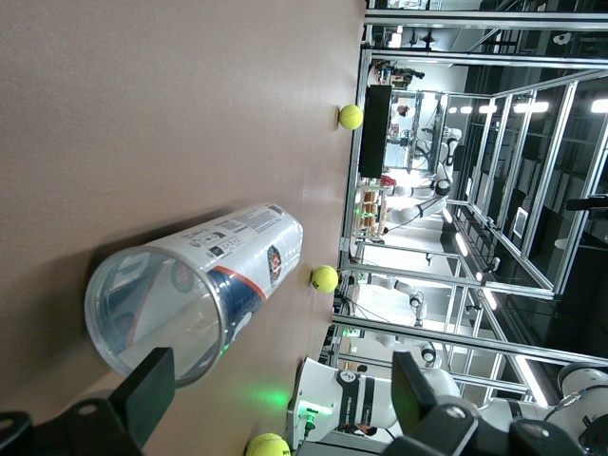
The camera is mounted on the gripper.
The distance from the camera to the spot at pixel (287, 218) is 13.4 inches.
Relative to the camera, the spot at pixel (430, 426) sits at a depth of 4.0 inches.
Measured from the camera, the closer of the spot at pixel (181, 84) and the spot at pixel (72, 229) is the spot at pixel (72, 229).
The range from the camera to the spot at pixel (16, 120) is 5.5 inches.
